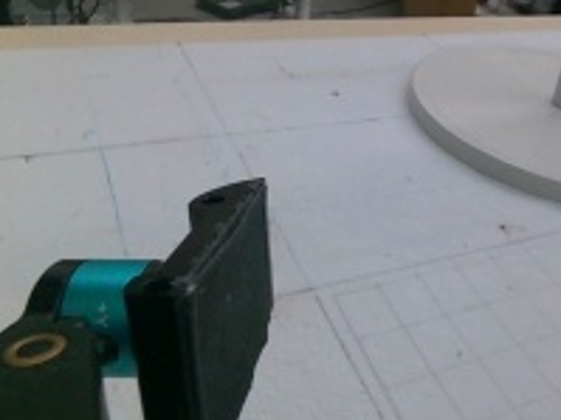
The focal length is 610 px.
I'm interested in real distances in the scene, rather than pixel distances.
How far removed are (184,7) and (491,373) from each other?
2334 mm

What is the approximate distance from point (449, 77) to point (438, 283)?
198 mm

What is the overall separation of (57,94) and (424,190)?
215 mm

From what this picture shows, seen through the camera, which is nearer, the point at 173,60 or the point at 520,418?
the point at 520,418

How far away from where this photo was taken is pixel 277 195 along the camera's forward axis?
302mm

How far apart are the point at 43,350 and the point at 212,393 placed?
2.0 cm

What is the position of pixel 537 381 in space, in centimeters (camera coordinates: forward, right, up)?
(21.3, 9.4, -6.4)

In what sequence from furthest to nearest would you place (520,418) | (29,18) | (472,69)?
(29,18) → (472,69) → (520,418)

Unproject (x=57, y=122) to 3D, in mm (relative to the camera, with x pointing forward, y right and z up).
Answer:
(347, -114, 46)

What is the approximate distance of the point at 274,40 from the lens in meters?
0.46

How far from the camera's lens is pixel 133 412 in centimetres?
20.5

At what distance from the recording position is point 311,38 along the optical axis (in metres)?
0.47

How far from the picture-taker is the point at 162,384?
0.243 ft

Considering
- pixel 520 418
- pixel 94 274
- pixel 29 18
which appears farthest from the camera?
pixel 29 18

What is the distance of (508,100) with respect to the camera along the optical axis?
1.244 ft

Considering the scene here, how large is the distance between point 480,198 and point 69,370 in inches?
10.69

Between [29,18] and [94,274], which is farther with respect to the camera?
[29,18]

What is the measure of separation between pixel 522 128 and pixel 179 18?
2089 millimetres

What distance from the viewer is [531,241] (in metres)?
0.28

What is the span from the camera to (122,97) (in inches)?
14.77

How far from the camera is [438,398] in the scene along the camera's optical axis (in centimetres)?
20.8

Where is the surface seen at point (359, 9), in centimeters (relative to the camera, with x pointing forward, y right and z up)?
(242.0, 32.1, 80.3)
